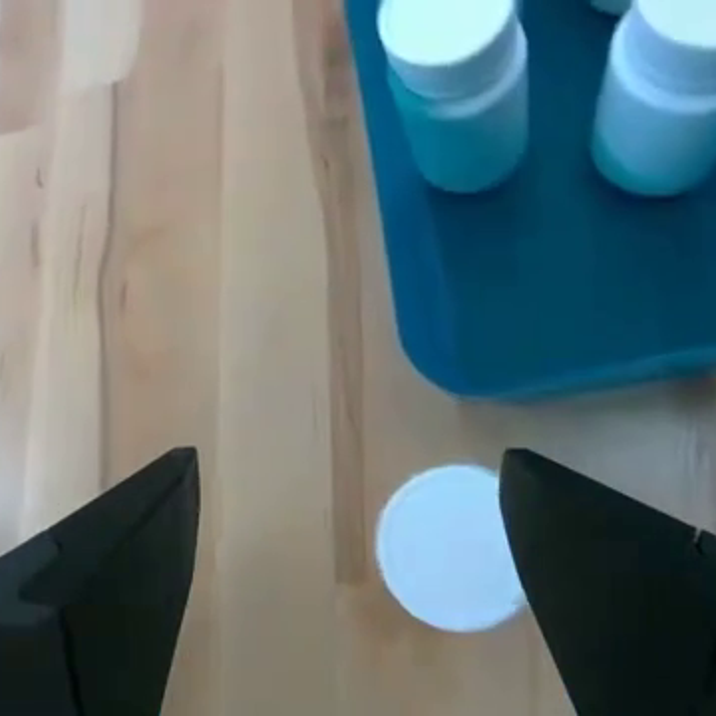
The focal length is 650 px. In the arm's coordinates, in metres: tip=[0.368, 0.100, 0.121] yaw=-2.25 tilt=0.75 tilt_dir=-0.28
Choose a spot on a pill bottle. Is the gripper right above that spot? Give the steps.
Pill bottle: pixel (452, 547)
Spot straight below the gripper: (404, 505)
Gap right in the picture ~ 0.010 m
Gap up in the picture ~ -0.010 m
Picture right, in the arm's axes = (cos(yaw), sin(yaw)) = (cos(-2.25), sin(-2.25)) = (-0.628, -0.778)
Picture up, in the arm's axes = (-sin(yaw), cos(yaw)) = (0.778, -0.628)
Move = gap right * picture right + gap up * picture up = 0.010 * (-0.628, -0.778) + (-0.010) * (0.778, -0.628) = (-0.014, -0.002) m
Goal = tip + move = (0.368, 0.100) + (-0.014, -0.002) = (0.354, 0.098) m
Distance to move = sqrt((-0.014)**2 + (-0.002)**2) = 0.014 m
Lined up (within 0.02 m)? 0.014 < 0.02, so yes
